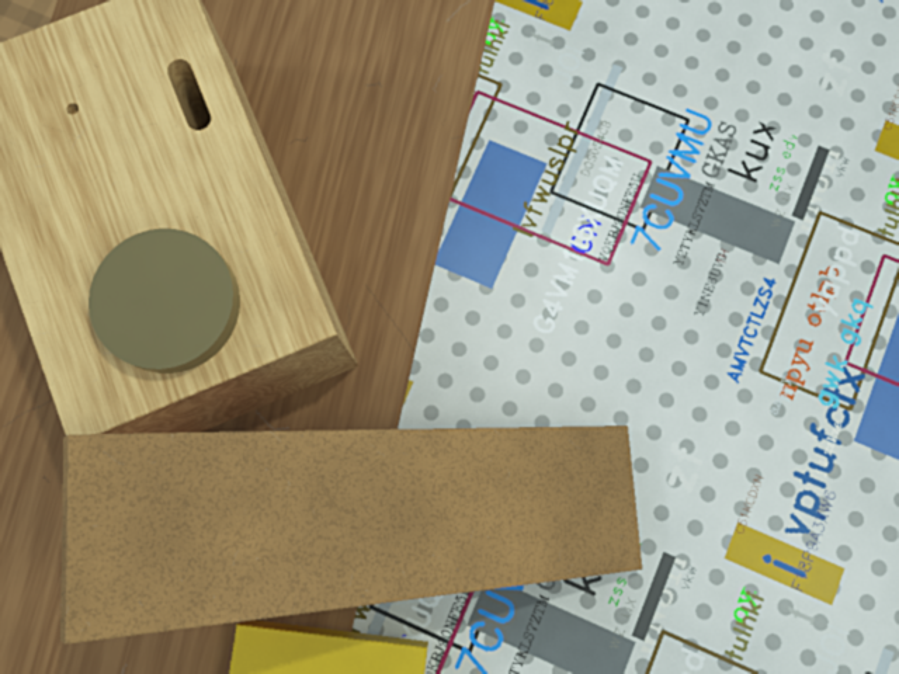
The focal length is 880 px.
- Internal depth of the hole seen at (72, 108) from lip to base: 0.6 centimeters
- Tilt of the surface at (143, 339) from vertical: 90 degrees
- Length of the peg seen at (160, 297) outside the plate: 1.1 centimeters
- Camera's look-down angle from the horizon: 79 degrees
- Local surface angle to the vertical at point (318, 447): 59 degrees
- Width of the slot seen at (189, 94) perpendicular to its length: 1.0 centimeters
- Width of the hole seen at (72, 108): 0.5 centimeters
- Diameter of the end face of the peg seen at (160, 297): 5.3 centimeters
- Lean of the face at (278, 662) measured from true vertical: 90 degrees
